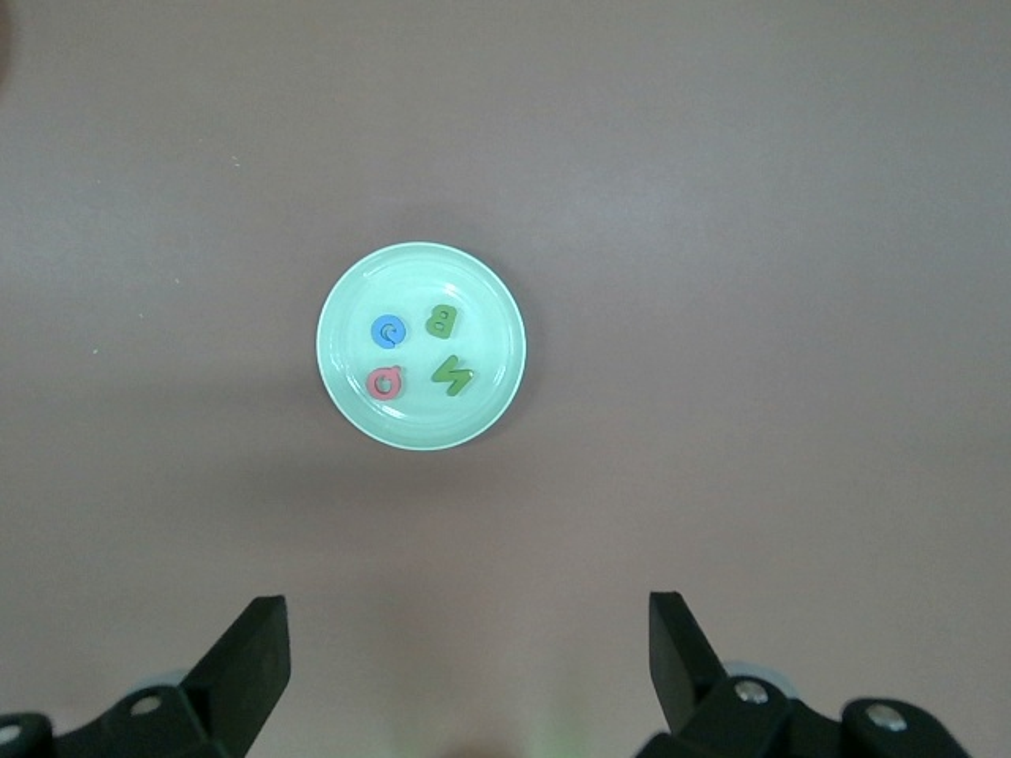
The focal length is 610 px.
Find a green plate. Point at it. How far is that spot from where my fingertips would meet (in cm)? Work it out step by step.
Where the fingertips would meet: pixel (468, 604), depth ≈ 16.4 cm
Green plate: pixel (419, 338), depth ≈ 59.7 cm
Ahead = object depth − fingertip depth = 59.7 − 16.4 = 43.3 cm
Right of the fingertips ≈ -7.6 cm
Down from the fingertips ≈ -10.1 cm
Distance = √(ahead² + right² + down²) = √(43.3² + (-7.6)² + (-10.1)²) = 45.1 cm
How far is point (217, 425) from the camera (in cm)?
61.7
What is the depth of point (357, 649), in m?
0.655
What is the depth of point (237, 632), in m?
0.129
